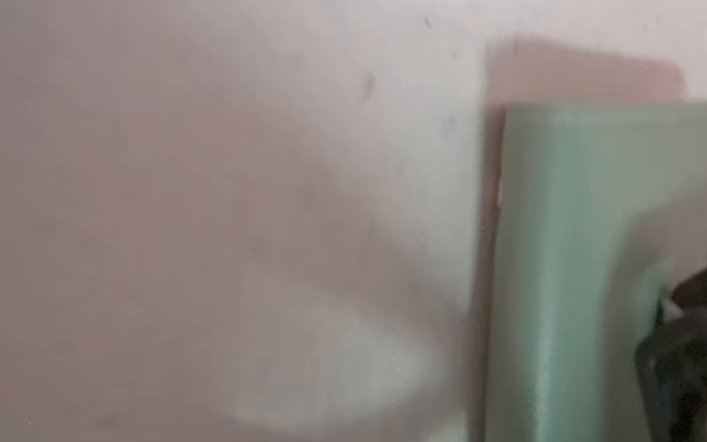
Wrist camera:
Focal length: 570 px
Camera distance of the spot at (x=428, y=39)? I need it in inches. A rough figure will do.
Around 4 in.
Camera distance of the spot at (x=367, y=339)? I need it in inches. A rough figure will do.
Around 4 in.
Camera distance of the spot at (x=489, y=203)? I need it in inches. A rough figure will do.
Around 4 in.
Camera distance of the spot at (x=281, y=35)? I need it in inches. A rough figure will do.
Around 3 in.
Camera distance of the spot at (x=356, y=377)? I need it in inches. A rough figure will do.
Around 4 in.
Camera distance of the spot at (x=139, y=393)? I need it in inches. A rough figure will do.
Around 3 in.
